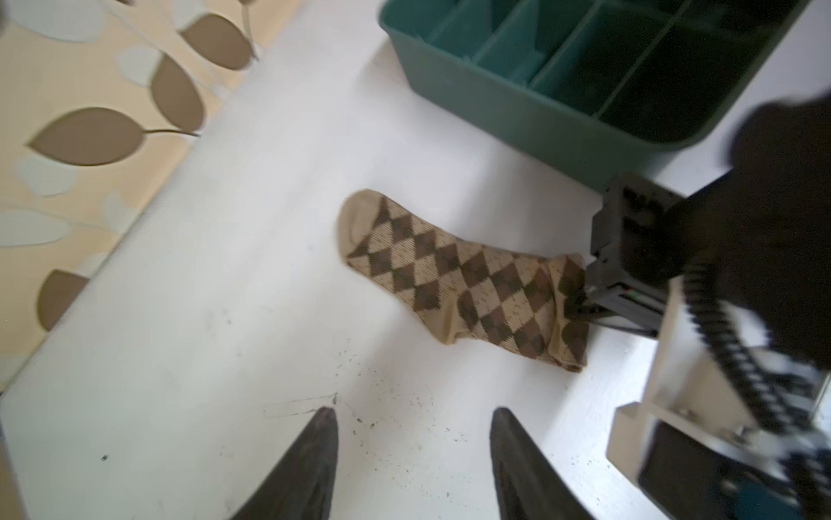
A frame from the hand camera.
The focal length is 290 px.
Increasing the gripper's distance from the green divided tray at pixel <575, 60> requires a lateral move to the left.
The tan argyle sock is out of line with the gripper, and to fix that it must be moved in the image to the left.
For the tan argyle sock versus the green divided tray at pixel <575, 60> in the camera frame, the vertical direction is down.
